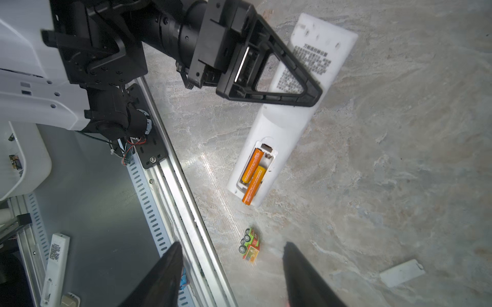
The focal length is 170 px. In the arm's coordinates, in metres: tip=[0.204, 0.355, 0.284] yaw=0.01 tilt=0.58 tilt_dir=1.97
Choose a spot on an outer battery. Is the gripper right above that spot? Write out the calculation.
Outer battery: at (254, 185)
Going straight down, the gripper lands at: (253, 206)
Error right in the image ~ 0.002 m
Error up in the image ~ 0.024 m
Image right, in the arm's axes = (cos(yaw), sin(yaw)) = (cos(0.01), sin(0.01)) = (1.000, 0.010)
Image up, in the arm's axes = (-sin(yaw), cos(yaw)) = (-0.010, 1.000)
Move = error right * image right + error up * image up = 0.002 * (1.000, 0.010) + 0.024 * (-0.010, 1.000) = (0.002, 0.024) m
New position = tip + move = (0.204, 0.355) + (0.002, 0.024) = (0.206, 0.379) m
Distance to move = sqrt(0.002**2 + 0.024**2) = 0.024 m
Lined up (within 0.02 m)? 0.024 >= 0.02, so no
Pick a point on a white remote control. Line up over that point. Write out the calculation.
White remote control: at (287, 117)
Going straight down, the gripper lands at: (253, 206)
Error right in the image ~ 0.037 m
Error up in the image ~ 0.088 m
Image right, in the arm's axes = (cos(yaw), sin(yaw)) = (cos(0.01), sin(0.01)) = (1.000, 0.010)
Image up, in the arm's axes = (-sin(yaw), cos(yaw)) = (-0.010, 1.000)
Move = error right * image right + error up * image up = 0.037 * (1.000, 0.010) + 0.088 * (-0.010, 1.000) = (0.036, 0.088) m
New position = tip + move = (0.204, 0.355) + (0.036, 0.088) = (0.240, 0.443) m
Distance to move = sqrt(0.036**2 + 0.088**2) = 0.095 m
Lined up before moving (within 0.02 m)? 0.095 >= 0.02, so no
